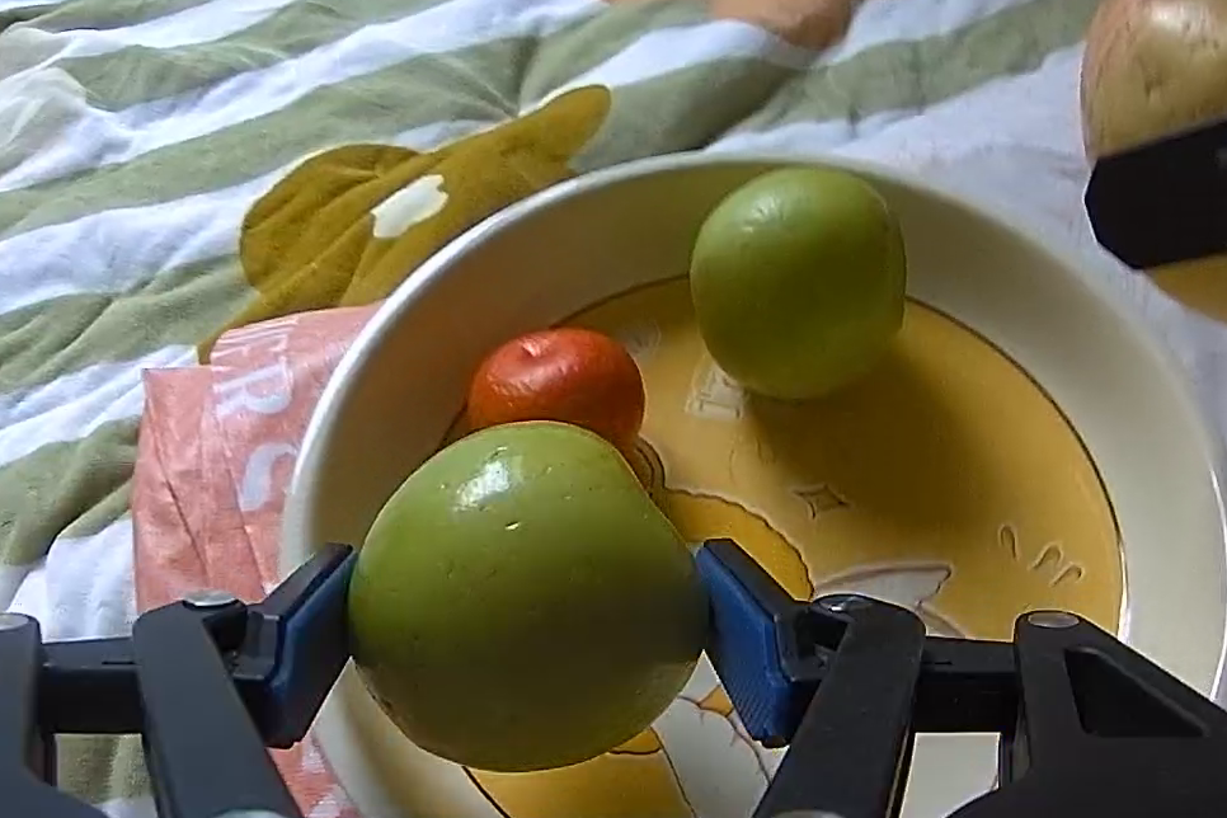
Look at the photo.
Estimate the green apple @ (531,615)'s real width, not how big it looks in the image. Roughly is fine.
49 millimeters wide.
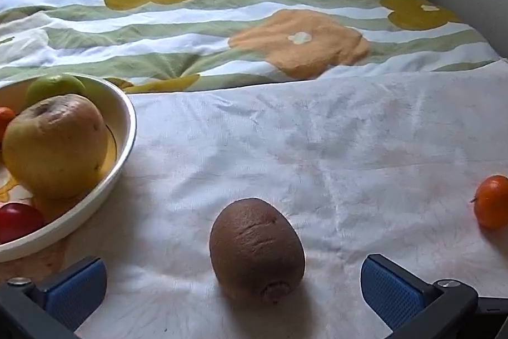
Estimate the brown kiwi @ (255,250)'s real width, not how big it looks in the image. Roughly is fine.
51 millimeters wide.
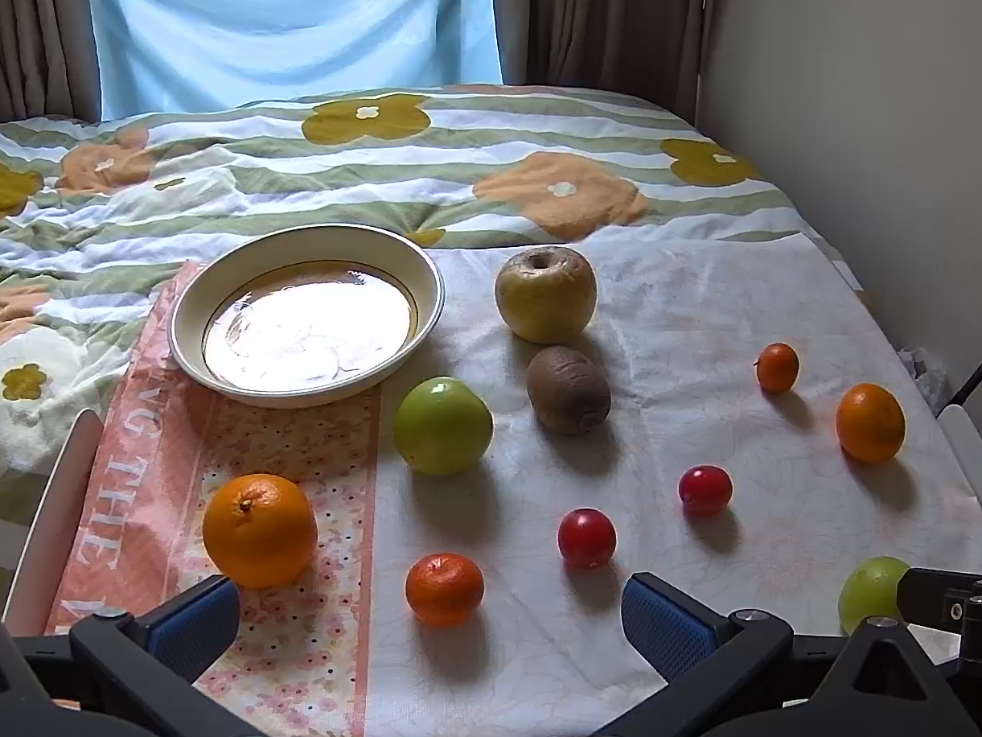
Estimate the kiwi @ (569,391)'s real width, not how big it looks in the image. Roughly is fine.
51 millimeters wide.
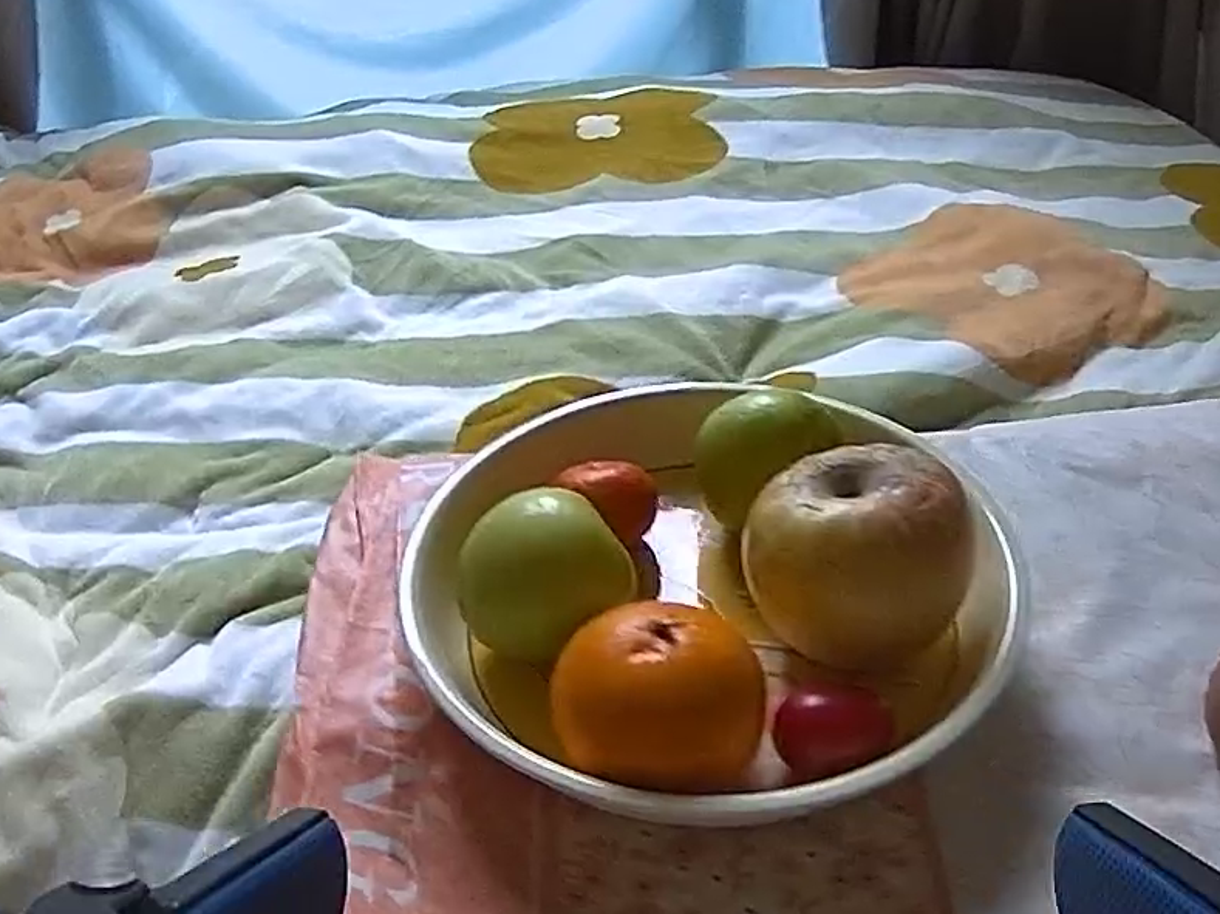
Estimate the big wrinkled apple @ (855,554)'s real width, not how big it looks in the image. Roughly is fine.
70 millimeters wide.
